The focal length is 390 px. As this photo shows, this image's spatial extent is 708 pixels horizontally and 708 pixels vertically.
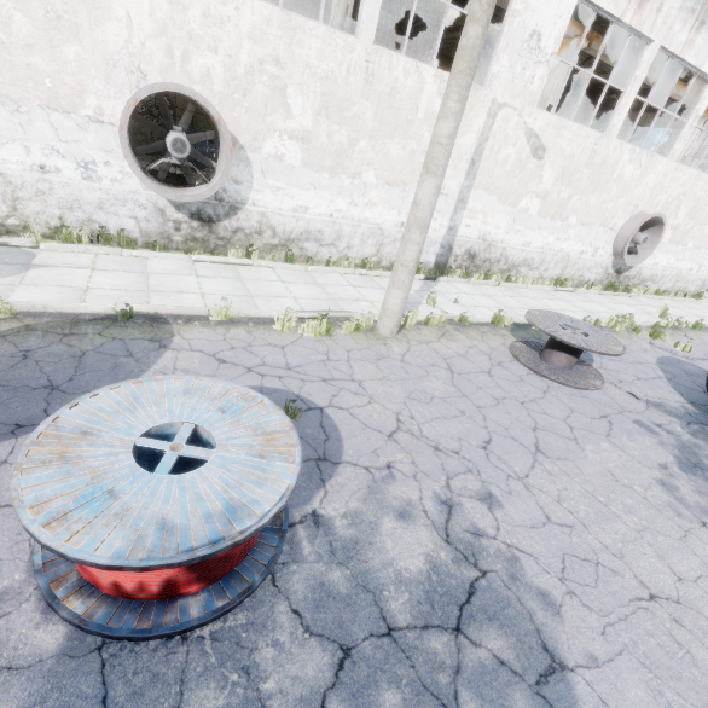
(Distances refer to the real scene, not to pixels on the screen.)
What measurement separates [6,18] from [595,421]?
12.6m

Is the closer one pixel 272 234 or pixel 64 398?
pixel 64 398

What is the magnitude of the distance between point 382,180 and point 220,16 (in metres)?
5.14

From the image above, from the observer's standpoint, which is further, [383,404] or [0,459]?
[383,404]

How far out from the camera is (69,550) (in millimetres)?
2229

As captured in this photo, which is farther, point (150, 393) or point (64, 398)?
point (64, 398)

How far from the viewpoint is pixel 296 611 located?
305 centimetres

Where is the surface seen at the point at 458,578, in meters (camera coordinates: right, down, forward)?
(1.00, 2.15, 3.66)

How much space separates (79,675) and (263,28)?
35.6 feet

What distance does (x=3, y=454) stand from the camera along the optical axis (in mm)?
3672

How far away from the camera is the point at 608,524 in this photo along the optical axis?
4.76m

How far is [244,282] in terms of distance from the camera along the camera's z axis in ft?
29.8

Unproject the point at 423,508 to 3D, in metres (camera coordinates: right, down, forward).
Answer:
(0.78, 1.74, 4.31)

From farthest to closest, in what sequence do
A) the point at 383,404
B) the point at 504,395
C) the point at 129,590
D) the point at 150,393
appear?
the point at 504,395, the point at 383,404, the point at 150,393, the point at 129,590

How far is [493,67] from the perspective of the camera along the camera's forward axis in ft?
36.1

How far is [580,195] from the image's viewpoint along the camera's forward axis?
1470 centimetres

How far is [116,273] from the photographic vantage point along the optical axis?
790 cm

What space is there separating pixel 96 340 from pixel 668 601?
307 inches

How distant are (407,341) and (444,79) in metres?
7.48

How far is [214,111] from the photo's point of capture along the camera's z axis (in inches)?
324

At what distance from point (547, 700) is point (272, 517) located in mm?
2552

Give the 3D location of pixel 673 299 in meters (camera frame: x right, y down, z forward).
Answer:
(16.16, -2.75, 20.04)

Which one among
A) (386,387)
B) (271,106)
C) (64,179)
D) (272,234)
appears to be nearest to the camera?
(386,387)
